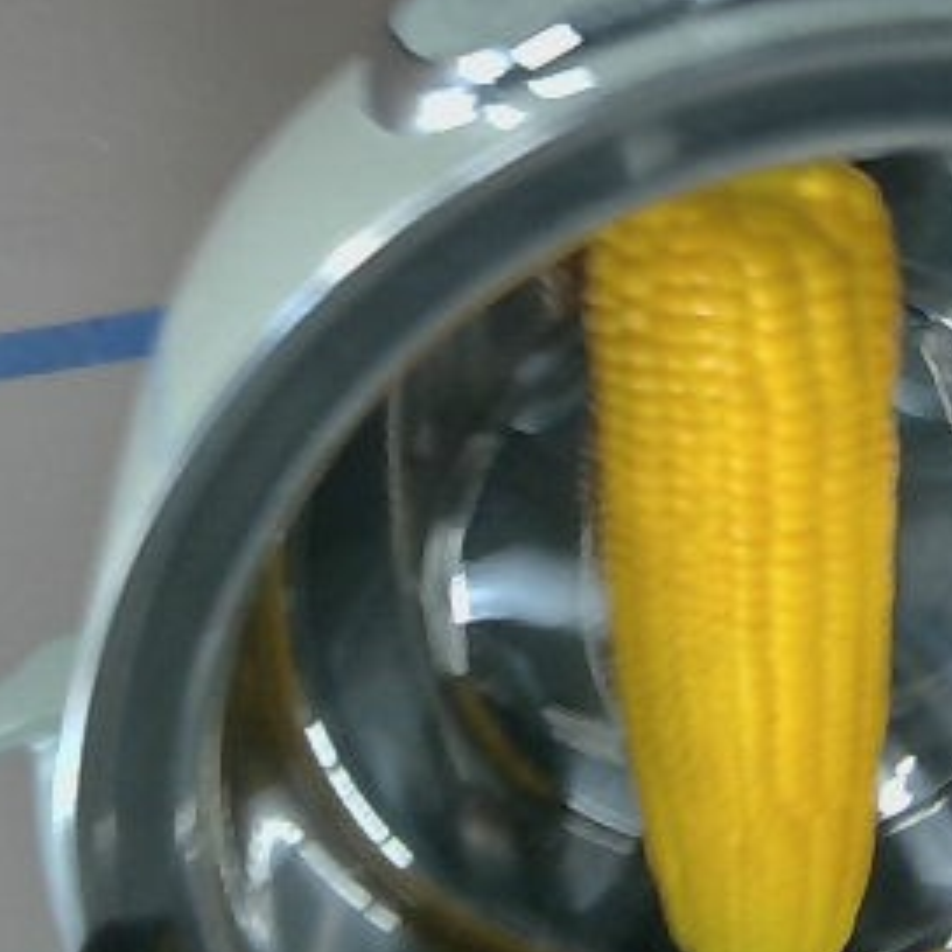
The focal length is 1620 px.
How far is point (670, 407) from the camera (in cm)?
25.2
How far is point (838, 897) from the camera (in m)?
0.29
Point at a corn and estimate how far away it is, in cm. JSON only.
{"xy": [743, 306], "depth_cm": 23.9}
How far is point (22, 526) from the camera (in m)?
0.35
